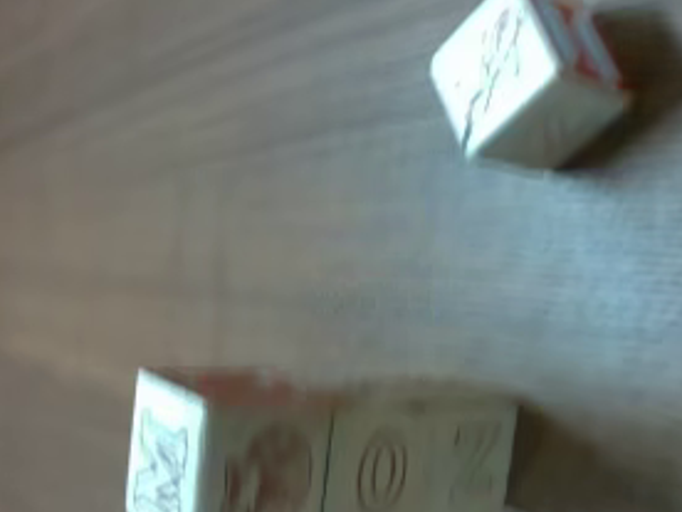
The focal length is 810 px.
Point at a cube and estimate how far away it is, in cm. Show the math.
Position in the image: (527, 77)
Edge pixels: (457, 136), (592, 21)
Size in the image = sqrt((592 - 457)**2 + (136 - 21)**2) = 177 px
Actual size ~ 4.1 cm
Depth = focal length * actual size / size in the image = 810 * 4.1 / 177 = 18.8 cm
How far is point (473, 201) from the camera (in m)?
0.23
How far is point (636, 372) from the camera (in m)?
0.19
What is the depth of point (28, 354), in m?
0.48
